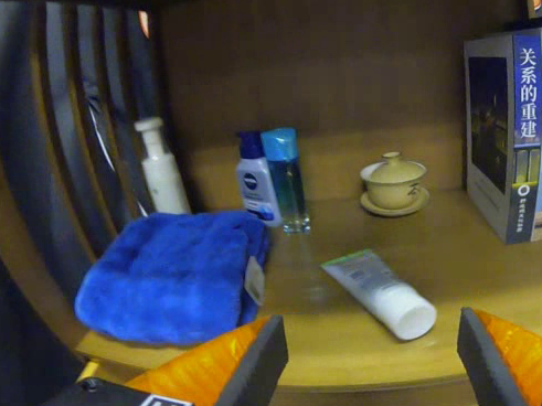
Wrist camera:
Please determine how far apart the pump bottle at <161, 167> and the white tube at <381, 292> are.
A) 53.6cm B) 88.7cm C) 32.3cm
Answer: C)
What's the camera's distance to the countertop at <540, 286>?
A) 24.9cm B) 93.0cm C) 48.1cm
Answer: A)
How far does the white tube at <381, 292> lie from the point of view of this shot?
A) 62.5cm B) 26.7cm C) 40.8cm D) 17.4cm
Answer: B)
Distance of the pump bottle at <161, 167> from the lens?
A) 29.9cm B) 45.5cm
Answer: B)
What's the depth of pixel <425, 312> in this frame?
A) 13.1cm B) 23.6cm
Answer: B)
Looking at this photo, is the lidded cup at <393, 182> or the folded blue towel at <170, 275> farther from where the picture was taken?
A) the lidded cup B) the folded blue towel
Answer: A)
